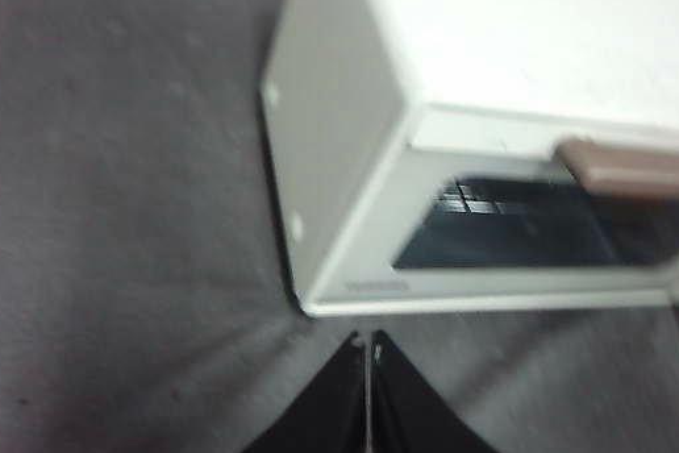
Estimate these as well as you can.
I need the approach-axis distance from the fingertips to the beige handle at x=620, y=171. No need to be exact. 6 in along the approach axis.
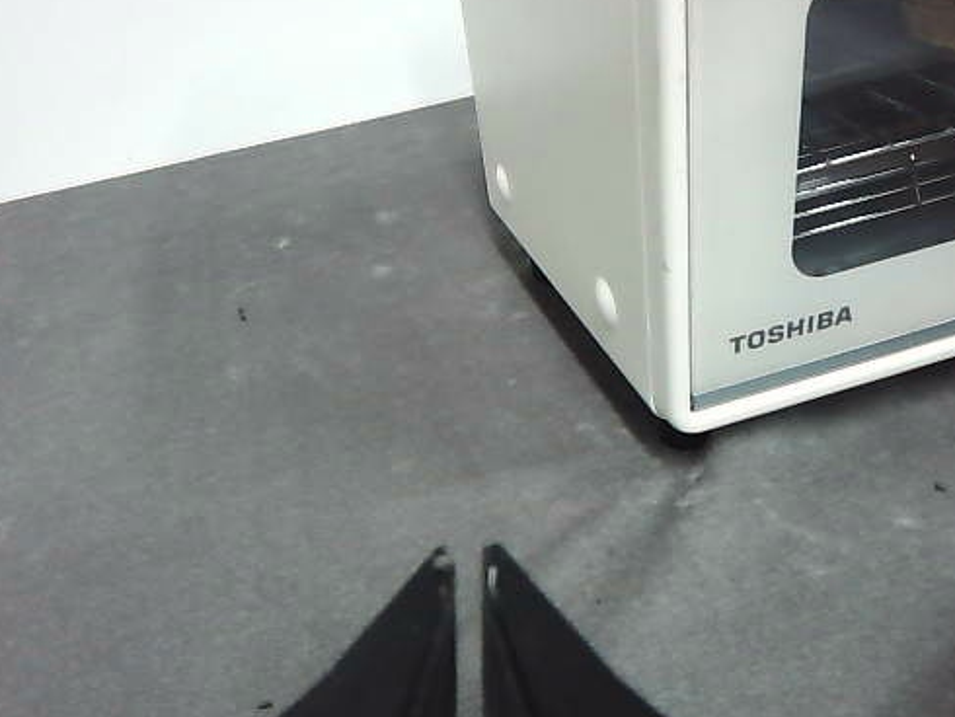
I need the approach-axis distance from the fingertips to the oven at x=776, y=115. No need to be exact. 5 in along the approach axis.
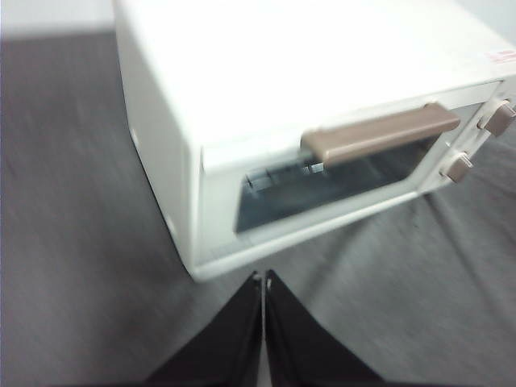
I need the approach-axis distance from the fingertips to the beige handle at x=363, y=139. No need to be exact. 6 in along the approach axis.
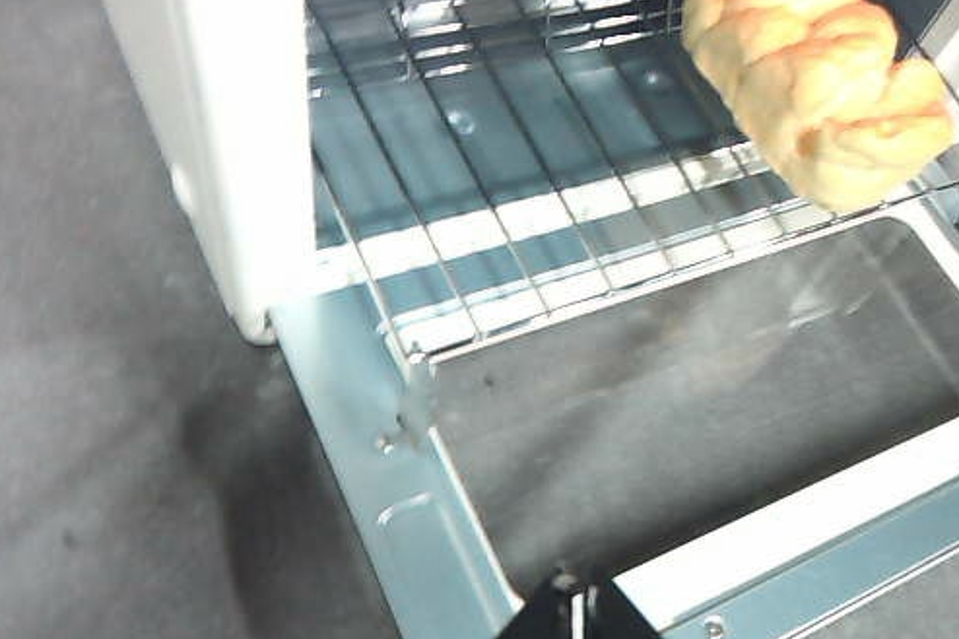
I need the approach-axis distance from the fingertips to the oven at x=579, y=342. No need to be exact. 9 in along the approach axis.
